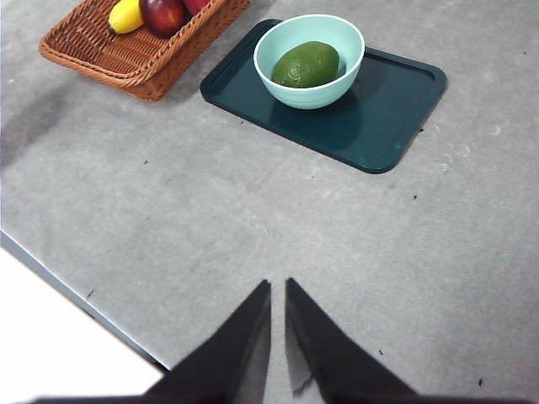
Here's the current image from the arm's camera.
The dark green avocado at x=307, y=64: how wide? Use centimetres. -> 6.7 cm
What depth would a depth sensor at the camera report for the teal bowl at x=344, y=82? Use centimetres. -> 39.3 cm
